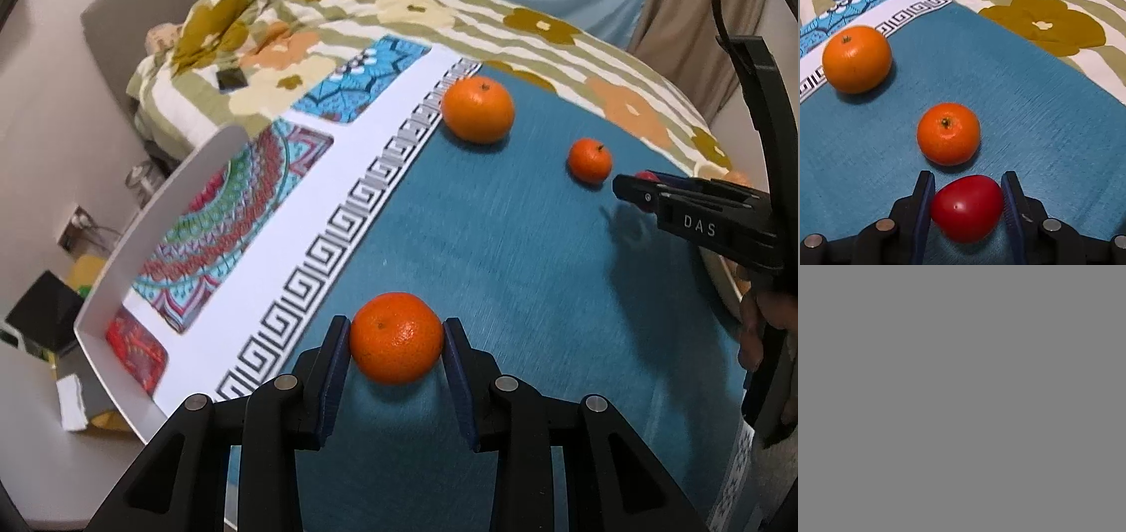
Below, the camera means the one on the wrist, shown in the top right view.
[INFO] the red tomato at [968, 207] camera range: 10 centimetres
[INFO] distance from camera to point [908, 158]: 16 centimetres
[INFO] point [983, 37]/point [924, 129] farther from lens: point [983, 37]
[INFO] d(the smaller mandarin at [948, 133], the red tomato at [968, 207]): 5 centimetres
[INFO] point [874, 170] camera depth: 15 centimetres
